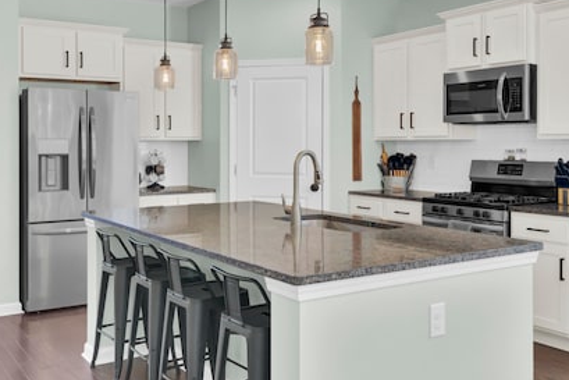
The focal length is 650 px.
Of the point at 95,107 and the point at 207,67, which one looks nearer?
the point at 95,107

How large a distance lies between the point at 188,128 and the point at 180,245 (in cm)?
372

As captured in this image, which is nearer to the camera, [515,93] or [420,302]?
[420,302]

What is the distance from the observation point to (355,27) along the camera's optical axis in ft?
19.1

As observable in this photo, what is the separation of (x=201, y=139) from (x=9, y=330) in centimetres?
259

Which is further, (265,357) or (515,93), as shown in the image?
(515,93)

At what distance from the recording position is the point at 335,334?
2.22 m

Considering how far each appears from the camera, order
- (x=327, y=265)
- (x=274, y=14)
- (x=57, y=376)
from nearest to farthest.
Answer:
(x=327, y=265)
(x=57, y=376)
(x=274, y=14)

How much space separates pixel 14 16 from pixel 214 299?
10.7 ft

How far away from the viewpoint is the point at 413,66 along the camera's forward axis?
551 cm

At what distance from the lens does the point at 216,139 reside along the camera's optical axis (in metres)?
6.08

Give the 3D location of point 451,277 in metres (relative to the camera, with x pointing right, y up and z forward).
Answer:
(0.64, -0.33, 2.51)

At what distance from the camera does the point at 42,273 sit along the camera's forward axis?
503 centimetres

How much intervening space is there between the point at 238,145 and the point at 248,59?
2.65 feet

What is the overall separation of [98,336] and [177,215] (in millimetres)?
849

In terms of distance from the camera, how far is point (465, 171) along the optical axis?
550cm

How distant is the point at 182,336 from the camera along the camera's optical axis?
10.5 ft

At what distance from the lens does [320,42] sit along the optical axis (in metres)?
2.86

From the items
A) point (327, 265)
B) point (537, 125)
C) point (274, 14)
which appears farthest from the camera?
point (274, 14)

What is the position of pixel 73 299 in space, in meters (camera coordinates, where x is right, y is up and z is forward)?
(-1.70, -0.88, 5.17)

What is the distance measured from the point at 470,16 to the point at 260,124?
82.3 inches

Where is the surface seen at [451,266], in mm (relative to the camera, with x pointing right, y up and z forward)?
(630, -288, 2484)

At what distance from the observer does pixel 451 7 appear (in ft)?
18.3
